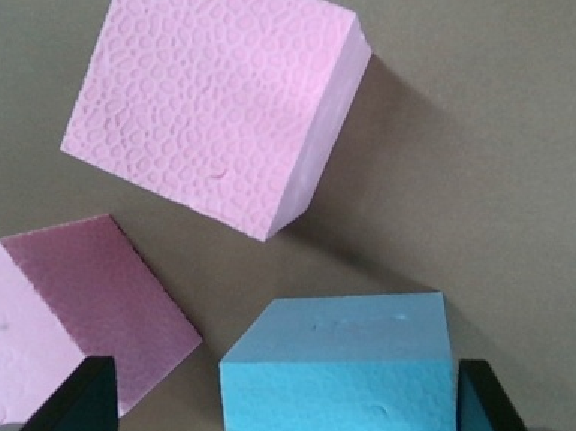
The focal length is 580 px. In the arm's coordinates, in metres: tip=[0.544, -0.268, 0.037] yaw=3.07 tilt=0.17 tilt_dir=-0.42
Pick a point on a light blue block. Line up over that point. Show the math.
Light blue block: at (341, 407)
Going straight down, the gripper lands at: (287, 391)
Error right in the image: about 0.018 m
Error up in the image: about 0.005 m, ignoring height (the point only appears below the landing spot because of the viewpoint)
Image right, in the arm's axes = (cos(yaw), sin(yaw)) = (cos(3.07), sin(3.07)) = (-0.997, 0.072)
Image up, in the arm's axes = (-sin(yaw), cos(yaw)) = (-0.072, -0.997)
Move = error right * image right + error up * image up = 0.018 * (-0.997, 0.072) + 0.005 * (-0.072, -0.997) = (-0.018, -0.004) m
Goal = tip + move = (0.544, -0.268) + (-0.018, -0.004) = (0.526, -0.272) m
Length of the move = sqrt((-0.018)^2 + (-0.004)^2) = 0.018 m
Lined up already (within 0.02 m)? 0.018 < 0.02, so yes
